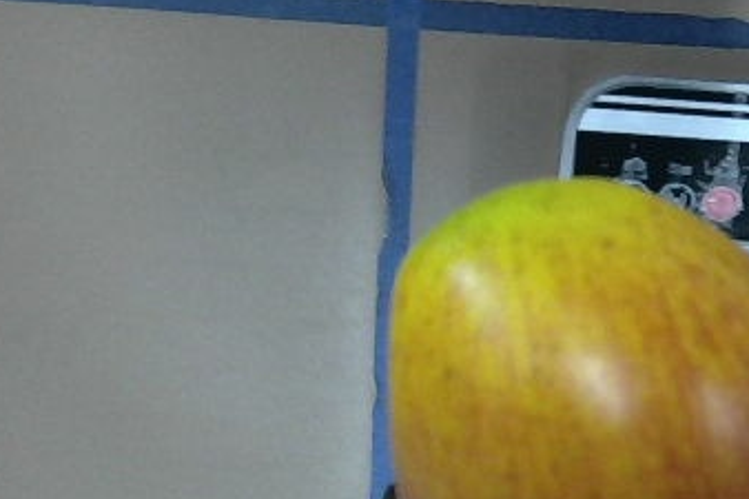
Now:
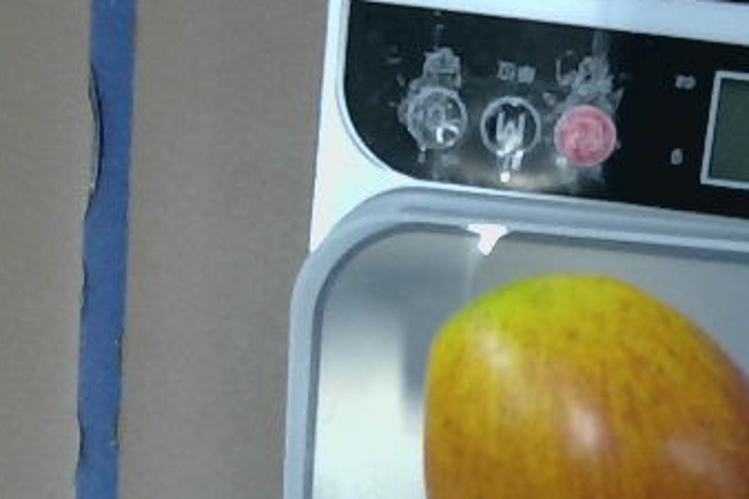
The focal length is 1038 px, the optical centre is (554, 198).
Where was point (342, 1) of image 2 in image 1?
[571, 131]
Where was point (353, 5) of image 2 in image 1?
[579, 133]
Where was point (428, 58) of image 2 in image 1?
[626, 163]
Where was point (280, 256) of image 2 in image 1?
hidden
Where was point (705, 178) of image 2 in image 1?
out of view
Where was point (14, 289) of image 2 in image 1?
[332, 306]
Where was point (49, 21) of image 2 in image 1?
[356, 136]
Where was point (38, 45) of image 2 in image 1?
[348, 151]
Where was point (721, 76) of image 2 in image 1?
out of view
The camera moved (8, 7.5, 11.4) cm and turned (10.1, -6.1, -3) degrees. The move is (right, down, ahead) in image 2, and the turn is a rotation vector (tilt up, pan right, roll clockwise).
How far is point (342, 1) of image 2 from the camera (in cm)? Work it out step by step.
Match in image 1: (571, 131)
Lens distortion: small
Corrected for the turn = (571, 131) rotated by (-10.1, 6.1, 3) degrees = (681, 319)
Disparity in x = 681 - 342 = 339 px
Pixels from centre = 681 - 554 = 127 px
Depth = (focal length × move right - pixels from centre × move ahead) / disparity = (1038 × 8 - 127 × 11.4) / 339 = (8304 - 1447.8) / 339 = 6856.2 / 339 = 20.2 cm
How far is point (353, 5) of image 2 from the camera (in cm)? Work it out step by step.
Match in image 1: (579, 133)
Lens distortion: small
Corrected for the turn = (579, 133) rotated by (-10.1, 6.1, 3) degrees = (689, 321)
Disparity in x = 689 - 353 = 336 px
Pixels from centre = 689 - 554 = 135 px
Depth = (focal length × move right - pixels from centre × move ahead) / disparity = (1038 × 8 - 135 × 11.4) / 336 = (8304 - 1539) / 336 = 6765 / 336 = 20.1 cm
